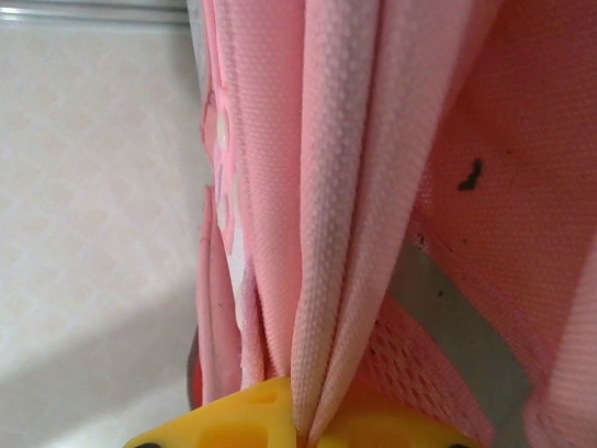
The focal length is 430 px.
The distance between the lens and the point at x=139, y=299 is 24.3 inches.
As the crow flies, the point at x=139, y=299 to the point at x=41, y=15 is 15.5 inches.
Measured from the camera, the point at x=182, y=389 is 25.2 inches away.
